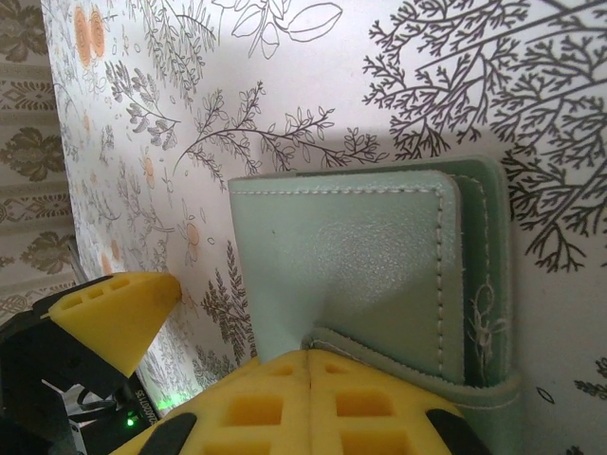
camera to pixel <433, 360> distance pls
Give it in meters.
About 0.070 meters.

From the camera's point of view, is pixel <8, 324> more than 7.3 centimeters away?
Yes.

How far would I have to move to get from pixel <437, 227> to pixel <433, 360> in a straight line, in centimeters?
About 2.6 centimeters.

